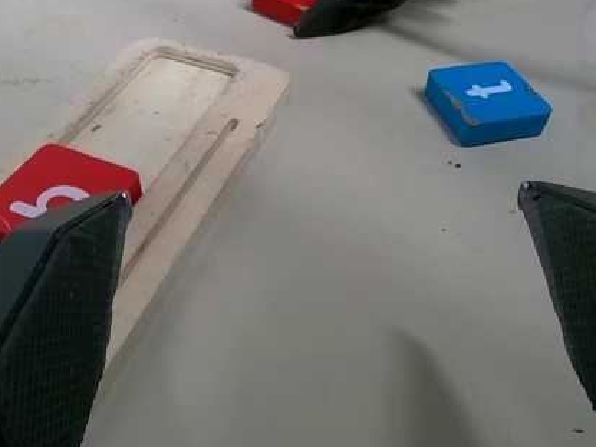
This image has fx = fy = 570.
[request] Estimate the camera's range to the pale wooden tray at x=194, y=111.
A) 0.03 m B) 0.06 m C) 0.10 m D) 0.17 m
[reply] D
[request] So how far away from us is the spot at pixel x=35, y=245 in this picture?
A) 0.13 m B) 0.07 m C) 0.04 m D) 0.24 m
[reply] B
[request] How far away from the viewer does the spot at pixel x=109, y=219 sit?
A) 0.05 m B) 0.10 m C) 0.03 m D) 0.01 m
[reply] B
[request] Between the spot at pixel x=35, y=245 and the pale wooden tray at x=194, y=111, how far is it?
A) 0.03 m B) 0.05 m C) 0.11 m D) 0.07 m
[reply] C
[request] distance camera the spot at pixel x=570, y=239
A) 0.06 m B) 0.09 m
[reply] B
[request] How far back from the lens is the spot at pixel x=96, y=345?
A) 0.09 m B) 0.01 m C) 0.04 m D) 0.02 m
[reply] A
